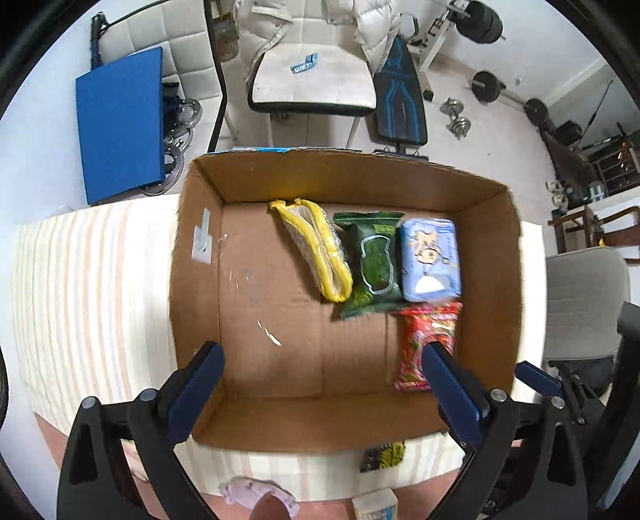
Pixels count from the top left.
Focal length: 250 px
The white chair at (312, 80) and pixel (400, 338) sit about 801 mm from each other.
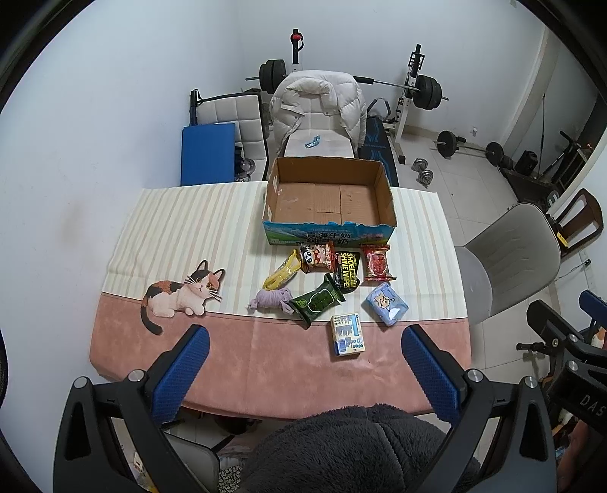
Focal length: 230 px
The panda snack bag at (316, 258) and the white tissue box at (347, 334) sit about 200 mm from each other.
